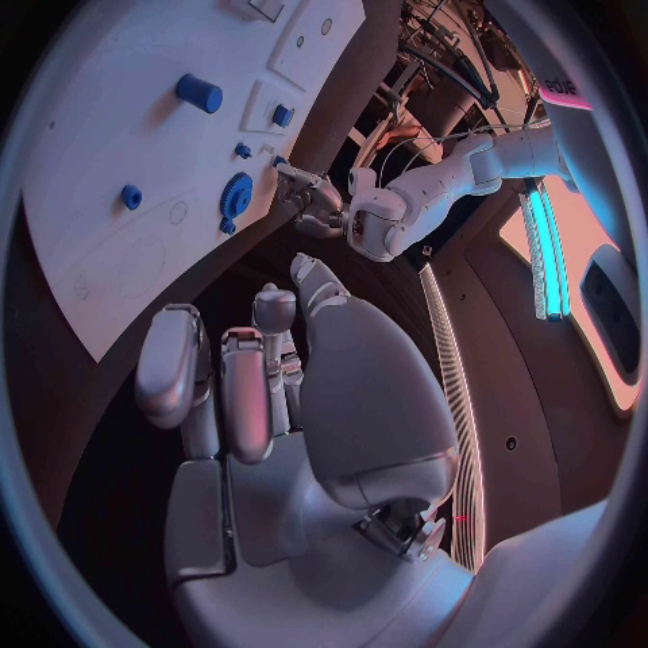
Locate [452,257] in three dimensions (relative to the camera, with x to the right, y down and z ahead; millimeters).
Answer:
(2027, -810, 2237)

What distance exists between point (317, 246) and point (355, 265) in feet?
1.310

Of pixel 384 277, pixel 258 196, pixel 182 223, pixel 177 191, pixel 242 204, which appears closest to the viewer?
pixel 177 191

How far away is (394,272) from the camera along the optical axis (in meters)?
2.052

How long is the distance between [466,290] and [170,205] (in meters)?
2.581

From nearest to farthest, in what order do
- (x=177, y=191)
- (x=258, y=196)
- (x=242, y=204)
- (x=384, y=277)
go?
1. (x=177, y=191)
2. (x=242, y=204)
3. (x=258, y=196)
4. (x=384, y=277)

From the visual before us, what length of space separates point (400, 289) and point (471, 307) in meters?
0.884

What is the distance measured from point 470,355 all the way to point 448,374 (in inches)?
10.68

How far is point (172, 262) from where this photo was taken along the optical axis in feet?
0.609

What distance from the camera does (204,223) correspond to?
20.8 centimetres

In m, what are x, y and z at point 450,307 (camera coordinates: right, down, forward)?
(1.651, -0.171, 1.930)

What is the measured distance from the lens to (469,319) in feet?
5.278

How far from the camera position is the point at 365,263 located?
1.662m

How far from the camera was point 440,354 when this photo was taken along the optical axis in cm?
174.2

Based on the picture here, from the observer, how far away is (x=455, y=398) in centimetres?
135.9

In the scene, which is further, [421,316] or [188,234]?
[421,316]

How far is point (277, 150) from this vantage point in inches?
10.11

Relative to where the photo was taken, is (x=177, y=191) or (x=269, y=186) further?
(x=269, y=186)

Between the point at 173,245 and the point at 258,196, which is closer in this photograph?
the point at 173,245

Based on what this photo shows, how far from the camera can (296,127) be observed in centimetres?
24.9

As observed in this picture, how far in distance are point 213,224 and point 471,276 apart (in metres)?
2.636

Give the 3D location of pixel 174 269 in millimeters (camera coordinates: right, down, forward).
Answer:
(-196, -60, 198)

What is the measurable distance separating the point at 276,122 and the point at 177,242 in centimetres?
17.1
